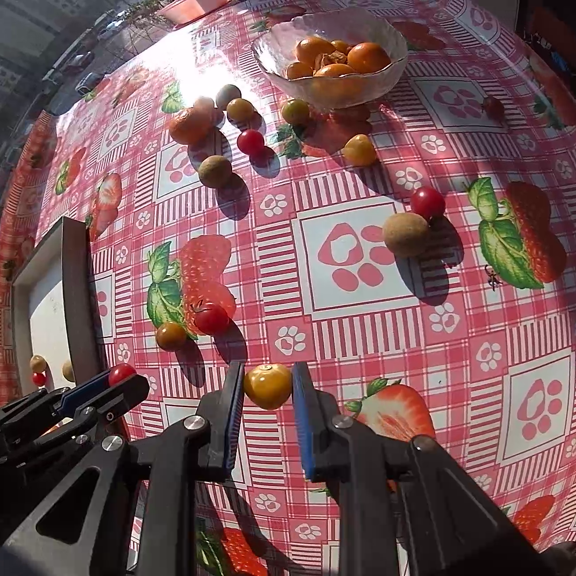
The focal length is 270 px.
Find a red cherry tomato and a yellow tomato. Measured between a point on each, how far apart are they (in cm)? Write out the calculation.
Red cherry tomato: pixel (426, 200), depth ~ 13.0 cm
Yellow tomato: pixel (269, 383), depth ~ 10.9 cm
Difference in the image plane ~ 12.9 cm
Depth difference = 13.0 - 10.9 = 2.1 cm
Distance = sqrt(difference in the image plane**2 + depth difference**2) = sqrt(12.9**2 + 2.1**2) = 13.1 cm
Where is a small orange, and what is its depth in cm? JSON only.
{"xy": [296, 71], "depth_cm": 16.9}
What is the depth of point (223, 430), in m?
0.08
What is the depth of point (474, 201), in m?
0.13
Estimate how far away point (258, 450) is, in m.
0.17
